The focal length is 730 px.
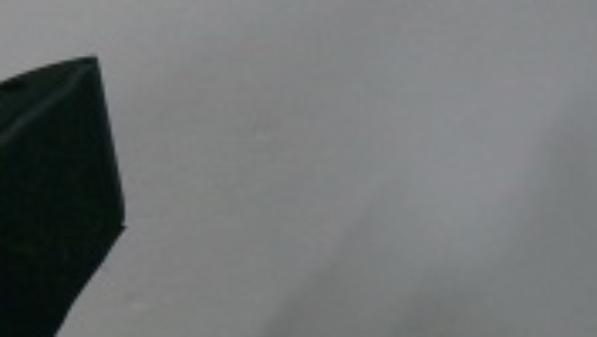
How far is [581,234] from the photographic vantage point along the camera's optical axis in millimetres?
140

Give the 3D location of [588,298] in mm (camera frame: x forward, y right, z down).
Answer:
(135, 55, 25)

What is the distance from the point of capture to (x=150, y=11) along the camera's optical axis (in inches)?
7.17

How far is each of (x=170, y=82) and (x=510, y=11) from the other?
0.081 metres

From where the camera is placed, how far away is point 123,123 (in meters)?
0.168

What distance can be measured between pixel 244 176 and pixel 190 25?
0.044m

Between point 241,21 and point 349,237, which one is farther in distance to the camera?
point 241,21

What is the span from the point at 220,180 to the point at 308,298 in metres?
0.032

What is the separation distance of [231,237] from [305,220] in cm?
1.5

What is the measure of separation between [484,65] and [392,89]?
22mm

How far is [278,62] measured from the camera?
170mm

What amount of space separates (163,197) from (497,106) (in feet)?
0.241

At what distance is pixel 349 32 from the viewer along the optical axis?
171 millimetres

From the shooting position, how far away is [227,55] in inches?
6.78

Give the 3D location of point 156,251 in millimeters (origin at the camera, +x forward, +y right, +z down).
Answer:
(152, -27, 16)

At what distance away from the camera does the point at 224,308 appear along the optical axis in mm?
144

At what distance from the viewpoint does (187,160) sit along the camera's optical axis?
16.1cm

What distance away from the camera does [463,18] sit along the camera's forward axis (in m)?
0.169

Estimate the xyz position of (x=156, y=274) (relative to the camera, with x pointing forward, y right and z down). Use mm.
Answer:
(150, -27, 20)

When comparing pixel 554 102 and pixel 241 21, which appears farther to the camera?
pixel 241 21

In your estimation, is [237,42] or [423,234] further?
[237,42]
